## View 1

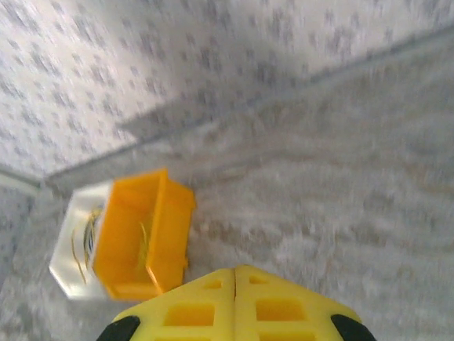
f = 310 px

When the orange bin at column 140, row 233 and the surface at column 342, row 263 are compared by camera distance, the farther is the orange bin at column 140, row 233.
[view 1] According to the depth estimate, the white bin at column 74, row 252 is 541 millimetres from the camera.
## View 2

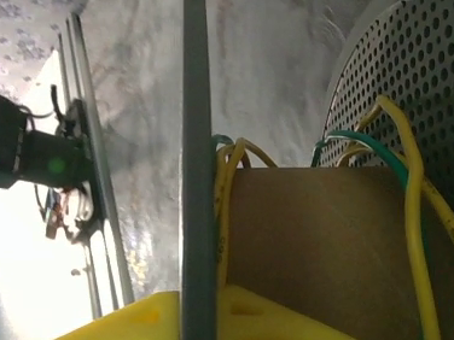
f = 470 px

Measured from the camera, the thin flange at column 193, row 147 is 73 millimetres away.
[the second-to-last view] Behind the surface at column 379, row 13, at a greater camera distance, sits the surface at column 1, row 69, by 128 millimetres.
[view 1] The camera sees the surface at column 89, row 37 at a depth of 433 millimetres.
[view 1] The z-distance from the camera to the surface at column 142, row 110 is 577 millimetres.
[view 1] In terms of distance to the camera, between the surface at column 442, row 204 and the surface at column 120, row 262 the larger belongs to the surface at column 120, row 262.
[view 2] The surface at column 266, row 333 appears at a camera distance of 75 millimetres.
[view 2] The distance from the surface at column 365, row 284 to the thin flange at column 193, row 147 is 69 millimetres.
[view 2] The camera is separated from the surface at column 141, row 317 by 81 millimetres.
